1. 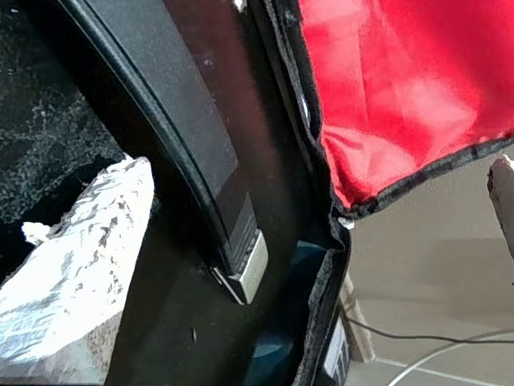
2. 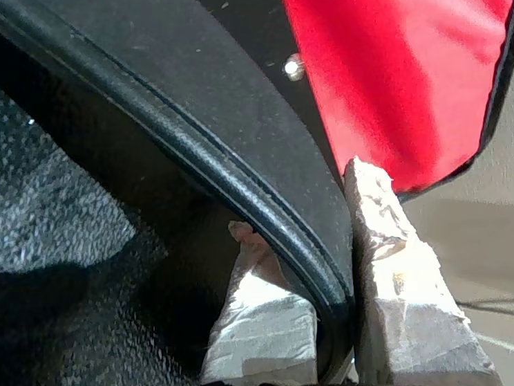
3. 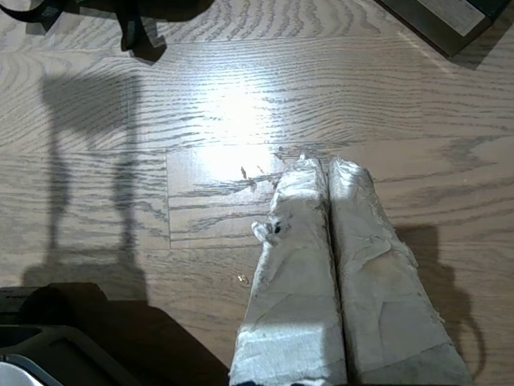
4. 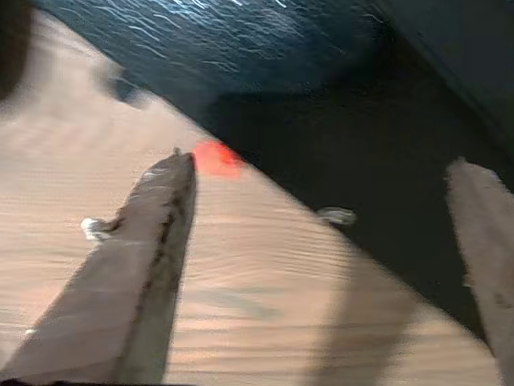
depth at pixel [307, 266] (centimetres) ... 39
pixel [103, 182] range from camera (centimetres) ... 36
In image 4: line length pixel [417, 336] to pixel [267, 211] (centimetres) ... 21
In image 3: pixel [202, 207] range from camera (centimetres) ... 58
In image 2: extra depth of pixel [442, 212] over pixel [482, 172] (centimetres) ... 7
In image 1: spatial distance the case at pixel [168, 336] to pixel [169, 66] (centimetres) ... 10
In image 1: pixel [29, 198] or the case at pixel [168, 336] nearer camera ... pixel [29, 198]
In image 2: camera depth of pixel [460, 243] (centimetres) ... 44
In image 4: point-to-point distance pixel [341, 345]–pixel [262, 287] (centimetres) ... 11
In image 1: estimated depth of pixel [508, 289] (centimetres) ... 49
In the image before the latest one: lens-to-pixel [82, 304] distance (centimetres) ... 61
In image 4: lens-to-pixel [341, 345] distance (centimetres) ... 45
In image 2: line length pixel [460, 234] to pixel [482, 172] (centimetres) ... 10
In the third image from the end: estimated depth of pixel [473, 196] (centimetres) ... 37
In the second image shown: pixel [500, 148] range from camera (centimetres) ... 31
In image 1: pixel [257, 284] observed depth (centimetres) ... 21
